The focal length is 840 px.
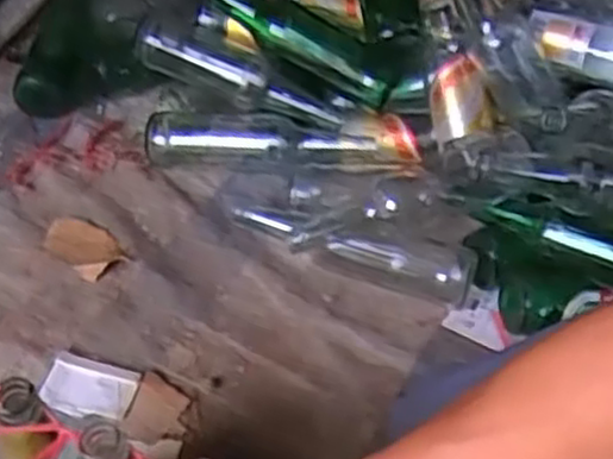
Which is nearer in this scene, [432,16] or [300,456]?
[300,456]

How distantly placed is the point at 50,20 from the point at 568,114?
67.1 cm

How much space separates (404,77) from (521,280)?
0.935ft

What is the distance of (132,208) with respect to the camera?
0.943 metres

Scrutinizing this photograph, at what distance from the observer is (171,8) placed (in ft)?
3.594

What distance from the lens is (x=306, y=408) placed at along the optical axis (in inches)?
31.59

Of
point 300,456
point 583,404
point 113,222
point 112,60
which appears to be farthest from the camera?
point 112,60

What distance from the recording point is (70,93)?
101.3 centimetres

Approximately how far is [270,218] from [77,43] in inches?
14.25

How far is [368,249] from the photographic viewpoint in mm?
879

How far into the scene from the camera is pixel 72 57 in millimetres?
1008

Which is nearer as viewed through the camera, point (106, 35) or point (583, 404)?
point (583, 404)

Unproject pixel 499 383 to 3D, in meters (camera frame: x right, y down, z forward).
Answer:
(0.077, 0.062, 0.333)

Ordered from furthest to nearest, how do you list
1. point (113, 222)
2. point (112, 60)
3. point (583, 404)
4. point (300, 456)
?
point (112, 60) > point (113, 222) > point (300, 456) > point (583, 404)

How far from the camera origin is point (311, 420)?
2.606 feet

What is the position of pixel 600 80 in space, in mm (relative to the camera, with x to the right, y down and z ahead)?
(313, -159, 889)

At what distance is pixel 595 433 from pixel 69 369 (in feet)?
1.979

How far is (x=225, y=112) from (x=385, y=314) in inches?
11.60

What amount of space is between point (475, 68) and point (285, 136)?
223mm

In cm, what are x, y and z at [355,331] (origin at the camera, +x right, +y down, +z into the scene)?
(5.0, 10.5, 85.9)

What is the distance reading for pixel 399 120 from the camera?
96.4cm

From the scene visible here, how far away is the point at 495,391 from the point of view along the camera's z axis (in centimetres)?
33.1

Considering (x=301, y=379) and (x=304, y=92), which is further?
(x=304, y=92)
